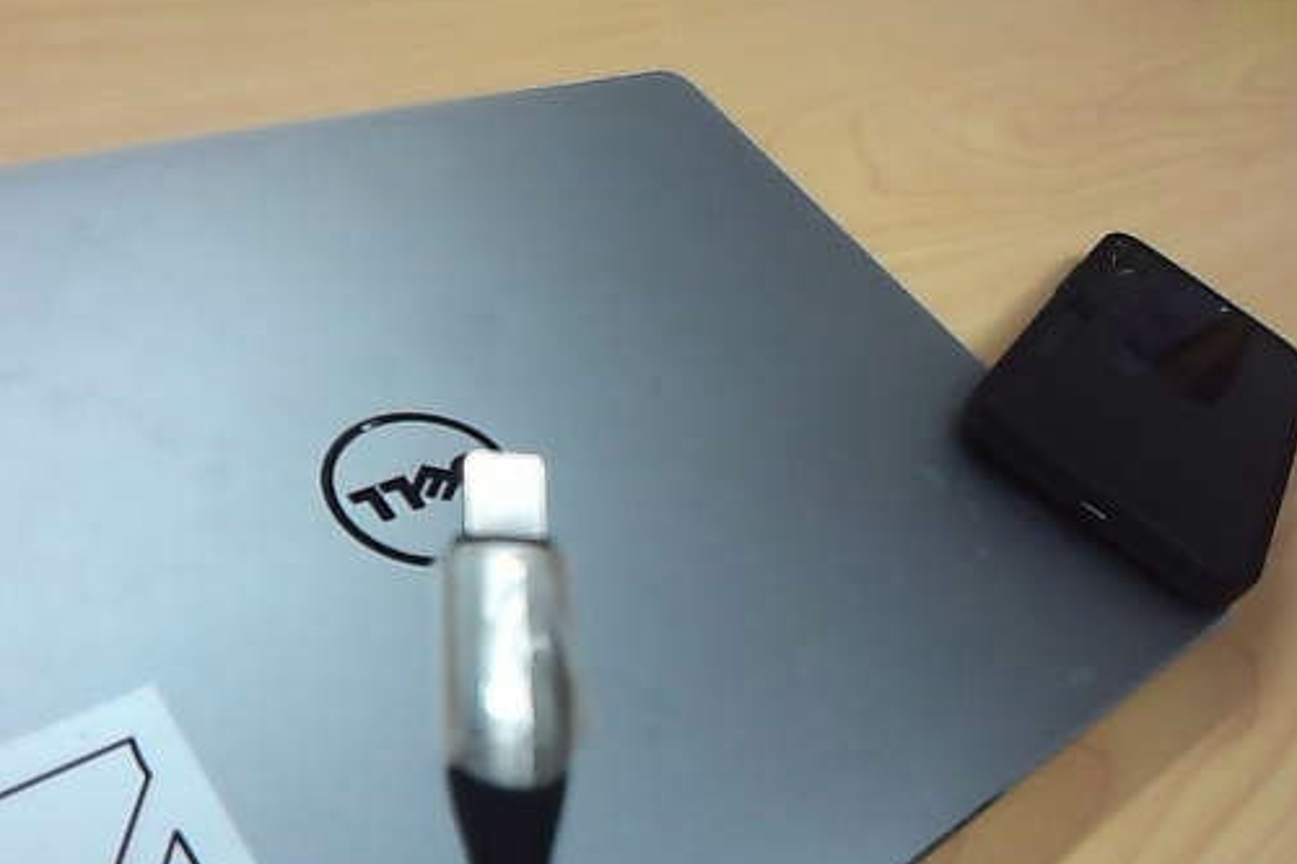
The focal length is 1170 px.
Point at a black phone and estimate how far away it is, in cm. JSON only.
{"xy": [1147, 406], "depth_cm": 31.5}
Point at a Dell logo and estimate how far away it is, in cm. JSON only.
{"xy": [392, 470], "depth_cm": 23.6}
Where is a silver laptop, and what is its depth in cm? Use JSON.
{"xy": [138, 408], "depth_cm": 22.8}
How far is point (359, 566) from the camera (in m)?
0.22
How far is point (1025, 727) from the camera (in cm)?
24.4
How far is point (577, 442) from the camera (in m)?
0.26
